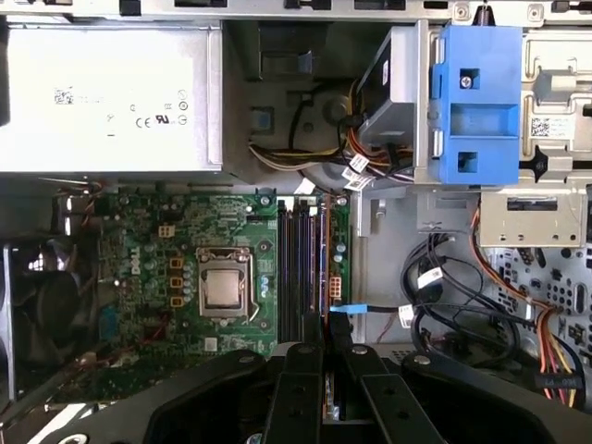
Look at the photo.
does the spot at 86,150 sit further than 16 inches away from the lens
=> nope
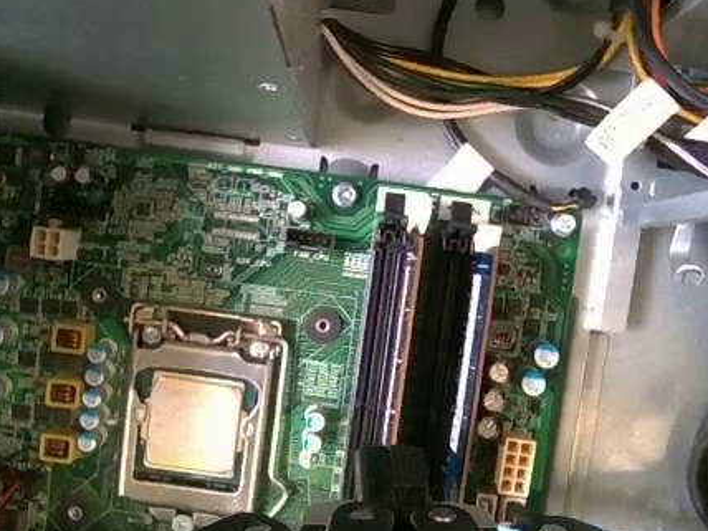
does the spot at 181,204 sit further than 5 inches away from the lens
=> yep
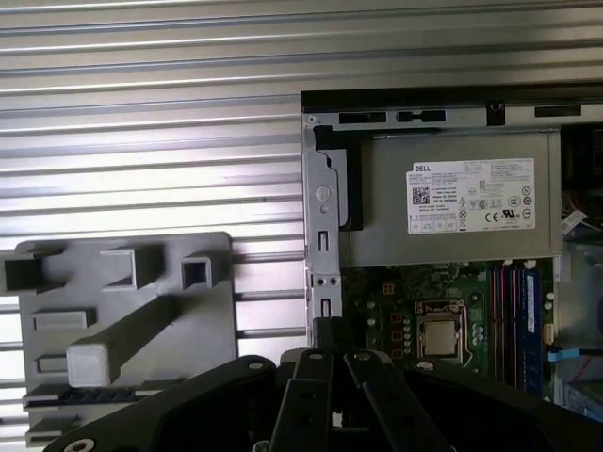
does the spot at 228,250 sit further than 20 inches away from the lens
=> nope
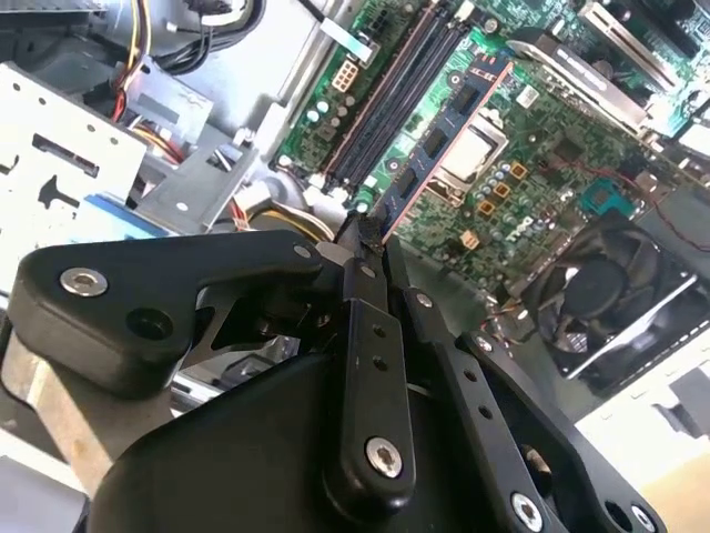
does the spot at 214,100 sit further than 32 inches away from the lens
=> nope
